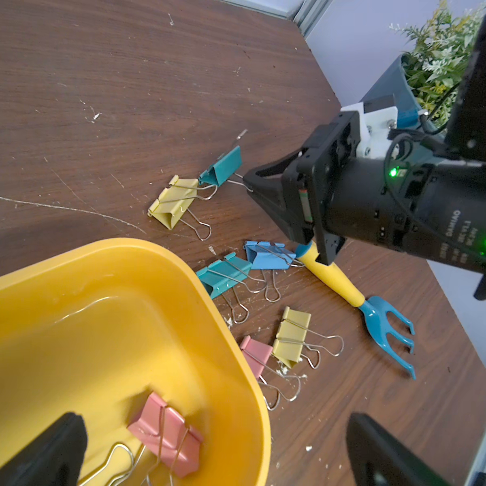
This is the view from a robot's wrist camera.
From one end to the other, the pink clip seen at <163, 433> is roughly 5.3 centimetres.
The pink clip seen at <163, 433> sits 18.5 centimetres from the camera.
